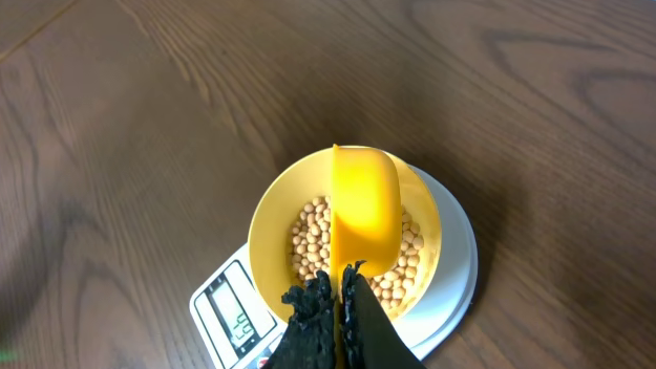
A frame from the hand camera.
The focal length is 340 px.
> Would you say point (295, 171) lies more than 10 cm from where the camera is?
yes
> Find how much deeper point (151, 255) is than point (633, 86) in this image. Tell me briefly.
Roughly 7.2 cm farther from the camera.
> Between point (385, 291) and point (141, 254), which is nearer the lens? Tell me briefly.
Point (385, 291) is closer to the camera.
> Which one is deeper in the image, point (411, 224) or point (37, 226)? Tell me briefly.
Point (37, 226) is the more distant one.
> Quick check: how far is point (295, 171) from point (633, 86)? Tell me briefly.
About 28.0 cm, straight-line.
